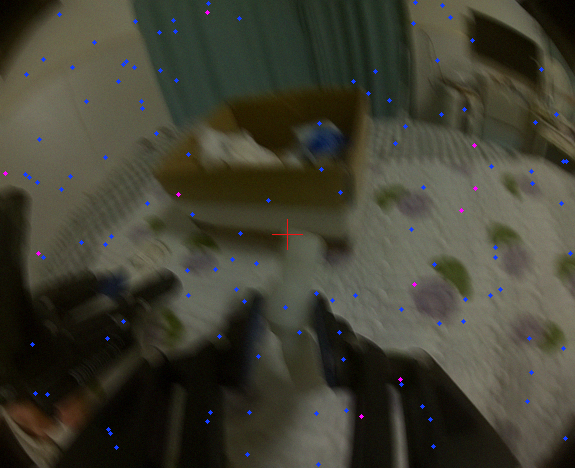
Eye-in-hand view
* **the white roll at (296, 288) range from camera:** 4 in
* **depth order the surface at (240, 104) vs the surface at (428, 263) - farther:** The surface at (240, 104)
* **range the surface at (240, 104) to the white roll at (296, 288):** 12 in
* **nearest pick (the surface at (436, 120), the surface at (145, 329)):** The surface at (145, 329)
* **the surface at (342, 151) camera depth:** 8 in
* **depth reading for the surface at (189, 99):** 29 in
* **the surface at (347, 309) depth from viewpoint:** 7 in
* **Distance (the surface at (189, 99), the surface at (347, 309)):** 39 in
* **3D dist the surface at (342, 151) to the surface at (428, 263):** 5 in
